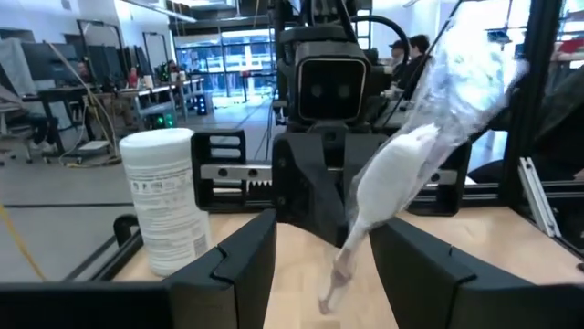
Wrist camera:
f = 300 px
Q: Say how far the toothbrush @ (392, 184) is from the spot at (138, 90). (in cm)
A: About 448.1 cm
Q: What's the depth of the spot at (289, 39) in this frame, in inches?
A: About 10.0 in
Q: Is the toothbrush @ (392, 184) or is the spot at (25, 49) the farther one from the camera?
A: The spot at (25, 49)
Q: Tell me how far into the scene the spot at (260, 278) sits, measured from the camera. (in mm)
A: About 80 mm
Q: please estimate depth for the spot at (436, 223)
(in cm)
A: About 55.6 cm
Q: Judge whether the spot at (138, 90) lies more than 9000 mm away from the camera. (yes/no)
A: No
